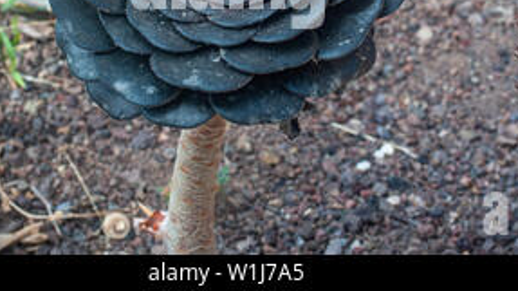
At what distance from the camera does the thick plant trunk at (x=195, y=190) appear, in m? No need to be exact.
Roughly 0.70 metres

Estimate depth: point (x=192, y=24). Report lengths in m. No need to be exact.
Roughly 0.58 metres

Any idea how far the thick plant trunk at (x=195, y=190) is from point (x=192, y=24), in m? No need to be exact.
Roughly 0.15 metres

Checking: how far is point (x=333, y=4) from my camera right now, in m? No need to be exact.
Roughly 0.58 metres

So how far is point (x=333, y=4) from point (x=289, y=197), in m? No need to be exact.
Roughly 0.30 metres

